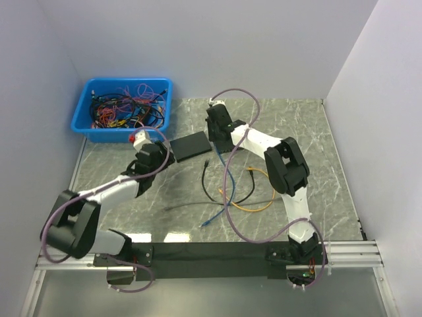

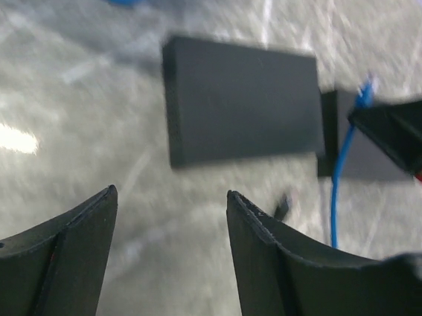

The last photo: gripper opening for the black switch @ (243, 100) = 9.3 centimeters
